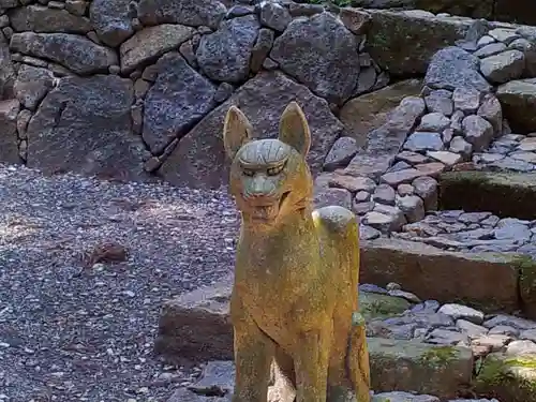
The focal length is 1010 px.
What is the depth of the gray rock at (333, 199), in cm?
495.7
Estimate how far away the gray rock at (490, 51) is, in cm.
632.0
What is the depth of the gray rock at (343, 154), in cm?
590.6
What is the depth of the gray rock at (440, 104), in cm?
598.8
